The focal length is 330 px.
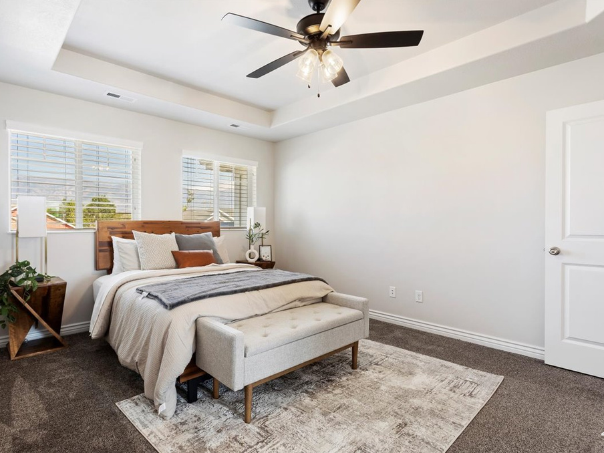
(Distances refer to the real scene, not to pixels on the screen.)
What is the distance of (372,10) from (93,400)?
10.8 feet

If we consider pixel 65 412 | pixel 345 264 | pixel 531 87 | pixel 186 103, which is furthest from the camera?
pixel 345 264

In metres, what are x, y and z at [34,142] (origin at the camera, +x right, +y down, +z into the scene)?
(-2.72, -0.85, 3.27)

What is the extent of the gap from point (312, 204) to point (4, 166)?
139 inches

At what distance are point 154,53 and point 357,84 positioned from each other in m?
2.02

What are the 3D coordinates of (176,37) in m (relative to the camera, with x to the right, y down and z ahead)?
(-1.04, -1.56, 2.70)

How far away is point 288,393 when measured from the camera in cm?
228

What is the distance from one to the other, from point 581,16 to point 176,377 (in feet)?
11.5

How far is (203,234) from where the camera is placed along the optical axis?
4.09 m

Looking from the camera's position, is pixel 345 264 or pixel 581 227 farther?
pixel 345 264

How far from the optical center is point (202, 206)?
184 inches

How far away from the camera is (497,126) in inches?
126

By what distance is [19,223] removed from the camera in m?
2.90

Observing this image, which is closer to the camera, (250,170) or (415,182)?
(415,182)

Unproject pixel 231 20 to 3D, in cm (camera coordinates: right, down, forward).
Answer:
(-43, -124, 199)

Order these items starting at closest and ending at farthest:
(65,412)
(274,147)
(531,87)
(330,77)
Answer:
(65,412)
(330,77)
(531,87)
(274,147)

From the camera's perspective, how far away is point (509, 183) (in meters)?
3.15

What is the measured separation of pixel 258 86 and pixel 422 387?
330cm

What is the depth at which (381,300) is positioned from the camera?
13.5 ft

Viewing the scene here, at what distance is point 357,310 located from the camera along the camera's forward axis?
109 inches

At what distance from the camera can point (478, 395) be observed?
233 cm

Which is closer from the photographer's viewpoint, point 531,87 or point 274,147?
point 531,87

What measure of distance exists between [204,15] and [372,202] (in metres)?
2.68
